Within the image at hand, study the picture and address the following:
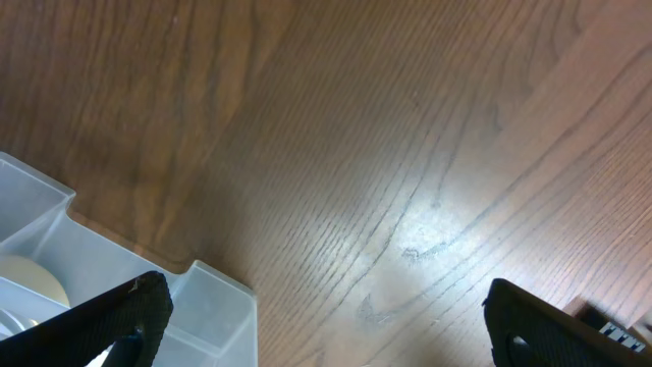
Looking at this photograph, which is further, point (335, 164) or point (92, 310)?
point (335, 164)

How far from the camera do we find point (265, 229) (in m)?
0.271

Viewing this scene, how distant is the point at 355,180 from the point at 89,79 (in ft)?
0.660

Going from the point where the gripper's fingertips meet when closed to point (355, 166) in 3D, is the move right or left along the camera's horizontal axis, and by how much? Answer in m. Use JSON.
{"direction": "right", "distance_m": 0.025}

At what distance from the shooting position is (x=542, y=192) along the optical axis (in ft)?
0.925

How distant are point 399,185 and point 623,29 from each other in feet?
0.655

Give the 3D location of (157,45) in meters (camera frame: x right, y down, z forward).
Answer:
(-0.111, -0.092, 0.220)

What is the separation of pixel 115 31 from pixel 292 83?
12.0 centimetres

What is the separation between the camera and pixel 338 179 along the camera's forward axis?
0.262 m

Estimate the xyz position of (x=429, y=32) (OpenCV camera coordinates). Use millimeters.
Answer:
(75, -106, 232)

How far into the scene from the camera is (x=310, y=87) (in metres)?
0.237

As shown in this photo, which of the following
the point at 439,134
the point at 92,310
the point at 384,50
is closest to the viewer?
the point at 92,310

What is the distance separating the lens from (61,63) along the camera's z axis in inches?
8.60

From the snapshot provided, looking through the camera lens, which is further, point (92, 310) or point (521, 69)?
point (521, 69)

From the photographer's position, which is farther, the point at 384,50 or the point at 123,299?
the point at 384,50

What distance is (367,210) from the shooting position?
0.273 metres

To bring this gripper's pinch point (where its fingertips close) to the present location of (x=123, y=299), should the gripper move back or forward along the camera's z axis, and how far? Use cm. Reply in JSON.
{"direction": "back", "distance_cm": 1.9}

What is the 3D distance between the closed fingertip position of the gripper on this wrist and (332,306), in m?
0.221

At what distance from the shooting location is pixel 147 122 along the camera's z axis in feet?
0.772

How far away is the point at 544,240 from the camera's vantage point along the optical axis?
298mm

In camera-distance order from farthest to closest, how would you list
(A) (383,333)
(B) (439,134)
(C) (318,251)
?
(A) (383,333), (C) (318,251), (B) (439,134)

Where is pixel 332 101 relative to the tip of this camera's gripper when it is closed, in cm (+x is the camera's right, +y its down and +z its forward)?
(0.7, -9.4, 14.7)

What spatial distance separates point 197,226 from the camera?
0.264m

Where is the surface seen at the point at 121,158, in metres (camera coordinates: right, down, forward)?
(-0.148, -0.017, 0.242)

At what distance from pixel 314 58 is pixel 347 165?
0.271ft

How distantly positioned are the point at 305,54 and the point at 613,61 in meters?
0.236

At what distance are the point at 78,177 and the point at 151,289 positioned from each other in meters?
0.210
